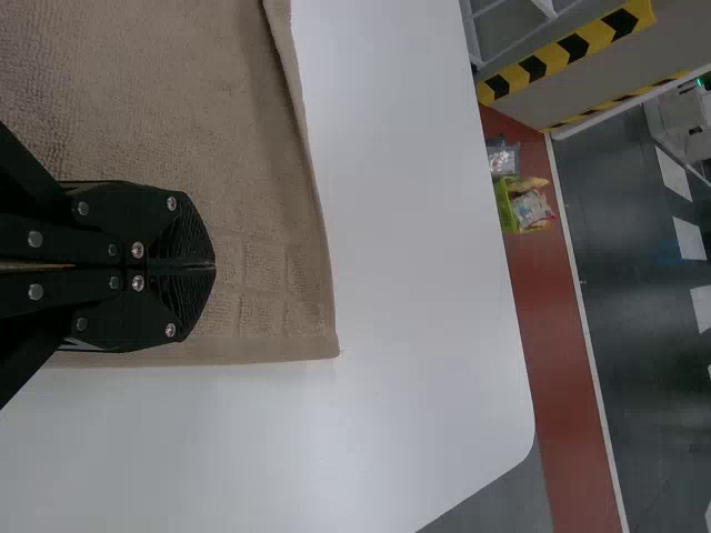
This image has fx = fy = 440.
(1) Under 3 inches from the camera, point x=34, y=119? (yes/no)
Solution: No.
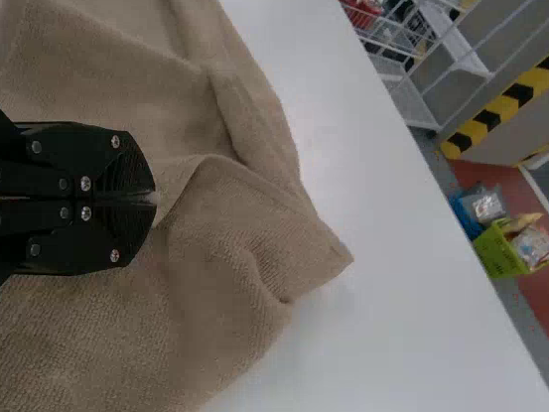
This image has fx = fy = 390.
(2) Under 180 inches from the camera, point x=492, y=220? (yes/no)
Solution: Yes.
